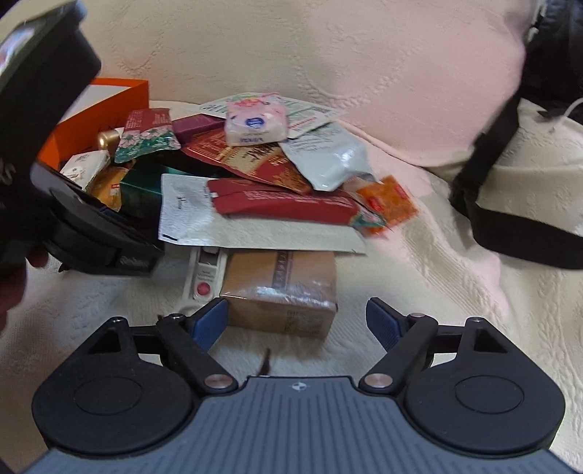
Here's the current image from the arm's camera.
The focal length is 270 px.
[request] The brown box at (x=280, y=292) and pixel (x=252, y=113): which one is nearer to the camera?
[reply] the brown box at (x=280, y=292)
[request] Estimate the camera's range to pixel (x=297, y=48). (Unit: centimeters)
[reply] 31.1 centimeters
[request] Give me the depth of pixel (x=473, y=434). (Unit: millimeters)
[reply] 36 millimeters
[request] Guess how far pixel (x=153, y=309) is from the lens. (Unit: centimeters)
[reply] 17.0 centimeters
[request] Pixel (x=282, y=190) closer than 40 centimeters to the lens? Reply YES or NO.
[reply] YES
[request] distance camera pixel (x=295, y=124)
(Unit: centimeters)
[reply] 23.7 centimeters
